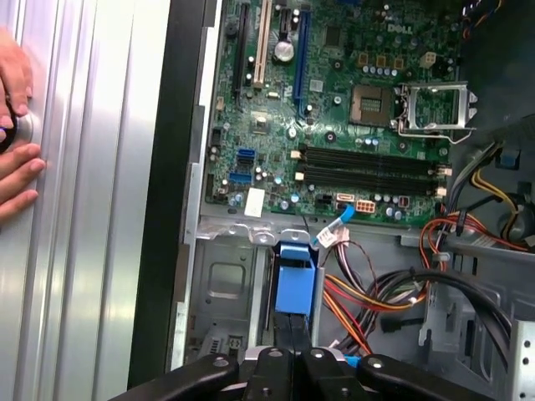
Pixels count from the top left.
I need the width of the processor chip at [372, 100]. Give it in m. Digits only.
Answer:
0.04
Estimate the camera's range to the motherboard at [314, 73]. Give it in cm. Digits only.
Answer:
34
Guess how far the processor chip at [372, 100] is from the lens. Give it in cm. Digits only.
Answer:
34
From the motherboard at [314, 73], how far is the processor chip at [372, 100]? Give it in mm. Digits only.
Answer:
65
